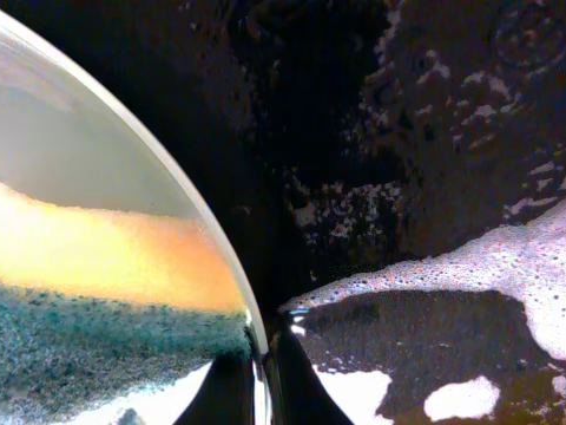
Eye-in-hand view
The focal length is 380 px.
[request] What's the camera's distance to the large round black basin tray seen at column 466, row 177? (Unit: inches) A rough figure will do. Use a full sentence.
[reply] Measured from the camera, the large round black basin tray seen at column 466, row 177 is 3 in away.
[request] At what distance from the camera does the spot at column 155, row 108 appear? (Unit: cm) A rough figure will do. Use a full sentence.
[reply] From the viewpoint of this photo, the spot at column 155, row 108 is 8 cm away.
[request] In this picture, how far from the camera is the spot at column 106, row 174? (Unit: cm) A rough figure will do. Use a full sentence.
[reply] The spot at column 106, row 174 lies at roughly 8 cm from the camera.
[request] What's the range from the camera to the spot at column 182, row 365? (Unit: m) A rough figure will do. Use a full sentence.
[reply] In this image, the depth of the spot at column 182, row 365 is roughly 0.10 m.
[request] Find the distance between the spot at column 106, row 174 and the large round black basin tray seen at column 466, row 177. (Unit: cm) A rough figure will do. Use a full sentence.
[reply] The distance of the spot at column 106, row 174 from the large round black basin tray seen at column 466, row 177 is about 8 cm.
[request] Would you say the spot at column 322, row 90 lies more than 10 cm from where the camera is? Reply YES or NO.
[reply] NO
